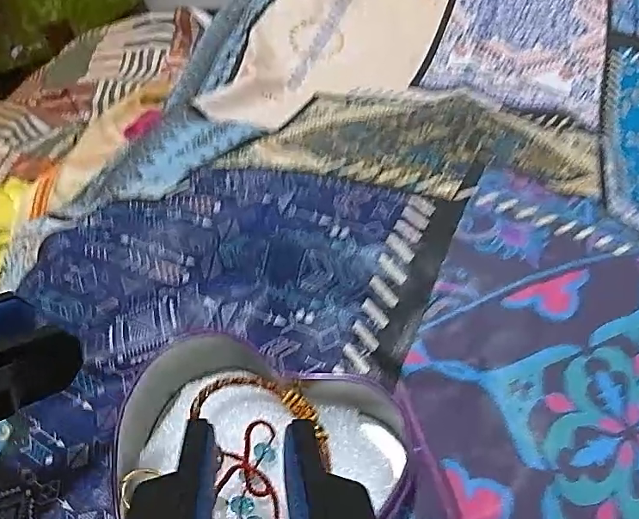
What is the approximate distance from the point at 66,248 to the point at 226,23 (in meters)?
0.34

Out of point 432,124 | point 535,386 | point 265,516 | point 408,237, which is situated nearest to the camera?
point 265,516

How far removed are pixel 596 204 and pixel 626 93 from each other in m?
0.25

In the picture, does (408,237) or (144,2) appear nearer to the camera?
(408,237)

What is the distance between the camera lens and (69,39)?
3.413 ft

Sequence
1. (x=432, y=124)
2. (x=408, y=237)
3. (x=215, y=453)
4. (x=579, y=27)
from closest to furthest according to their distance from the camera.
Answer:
1. (x=215, y=453)
2. (x=408, y=237)
3. (x=432, y=124)
4. (x=579, y=27)

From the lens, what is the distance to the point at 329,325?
0.22m

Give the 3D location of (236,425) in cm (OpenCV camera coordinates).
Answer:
(-2.8, 5.6, 17.2)

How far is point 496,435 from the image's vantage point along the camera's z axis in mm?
171

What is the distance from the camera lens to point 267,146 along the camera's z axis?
35.6 centimetres

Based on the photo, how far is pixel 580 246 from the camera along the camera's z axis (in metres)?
0.22

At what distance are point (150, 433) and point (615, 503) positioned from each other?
0.17 m

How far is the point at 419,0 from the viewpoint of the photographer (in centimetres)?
50.8

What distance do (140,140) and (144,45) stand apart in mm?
631

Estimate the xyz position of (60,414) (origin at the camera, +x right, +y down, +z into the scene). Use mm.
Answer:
(-110, 66, 202)

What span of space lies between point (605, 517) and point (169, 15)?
39.92 inches

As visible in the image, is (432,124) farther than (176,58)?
No

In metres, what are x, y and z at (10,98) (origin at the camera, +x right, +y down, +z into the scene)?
(-0.649, -0.366, 0.972)

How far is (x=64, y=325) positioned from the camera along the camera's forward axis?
23.3 centimetres

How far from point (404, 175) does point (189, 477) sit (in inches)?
7.95

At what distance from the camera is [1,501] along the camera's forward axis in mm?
175

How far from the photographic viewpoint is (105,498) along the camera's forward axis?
177 millimetres

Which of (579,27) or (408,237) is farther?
(579,27)
